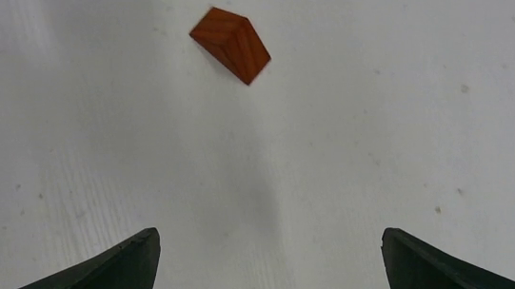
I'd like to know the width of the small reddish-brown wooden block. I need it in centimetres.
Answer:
about 3.6 centimeters
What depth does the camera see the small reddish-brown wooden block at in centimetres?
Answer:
about 27.2 centimeters
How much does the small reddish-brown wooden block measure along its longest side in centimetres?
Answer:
about 5.9 centimeters
